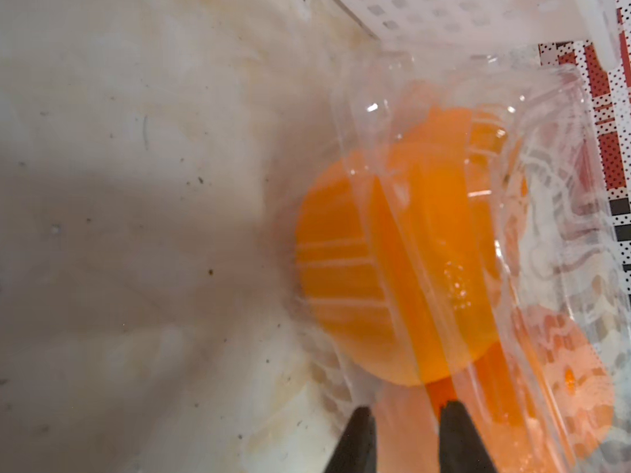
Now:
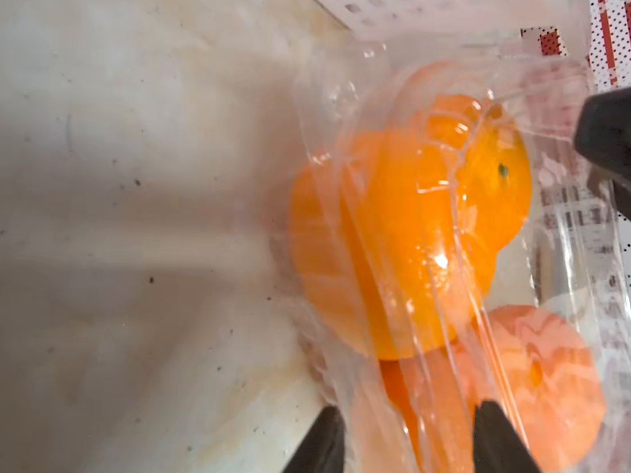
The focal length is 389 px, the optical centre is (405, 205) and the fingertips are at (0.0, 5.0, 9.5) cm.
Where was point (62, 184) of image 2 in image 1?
[139, 178]
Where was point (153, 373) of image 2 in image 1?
[210, 360]
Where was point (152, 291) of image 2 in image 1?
[211, 281]
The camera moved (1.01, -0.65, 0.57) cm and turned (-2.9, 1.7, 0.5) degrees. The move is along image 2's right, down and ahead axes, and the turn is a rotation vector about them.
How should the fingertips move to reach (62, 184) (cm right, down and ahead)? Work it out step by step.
Match in image 1: (139, 178)
Lens distortion: small
With the camera's turn undone = (139, 178) rotated by (2.9, -1.7, -0.5) degrees = (120, 160)
Parallax in x = 120 − 62 = 58 px
Pixels from centre = 120 − 405 = -285 px
Depth = (focal length × move right − pixels from centre × move ahead) / parallax = (389 × 1.01 − (-285) × 0.57) / 58 = (392.89 − (-162.45)) / 58 = 555.34 / 58 = 9.6 cm
Right of the camera = (x − centre x) × depth / focal length = (62 − 405) × 9.6 / 389 = -8.5 cm
Down from the camera = (y − centre y) × depth / focal length = (184 − 205) × 9.6 / 389 = -0.5 cm
Offset = (right, down, depth) − fingertips = (-8.5, -0.5, 9.6) − (0.0, 5.0, 9.5) = (-8.5, -5.5, 0.1) cm
Between the fingers? no
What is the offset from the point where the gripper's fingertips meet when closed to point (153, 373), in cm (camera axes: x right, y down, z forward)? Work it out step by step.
Match in image 1: (210, 360)
Lens distortion: small
With the camera's turn undone = (210, 360) rotated by (2.9, -1.7, -0.5) degrees = (200, 342)
Parallax in x = 200 − 153 = 47 px
Pixels from centre = 200 − 405 = -205 px
Depth = (focal length × move right − pixels from centre × move ahead) / parallax = (389 × 1.01 − (-205) × 0.57) / 47 = (392.89 − (-116.85)) / 47 = 509.74 / 47 = 10.8 cm
Right of the camera ≈ -7.0 cm
Down from the camera ≈ 4.4 cm
Offset = (right, down, depth) − fingertips = (-7.0, 4.4, 10.8) − (0.0, 5.0, 9.5) = (-7.0, -0.6, 1.3) cm
Between the fingers? no
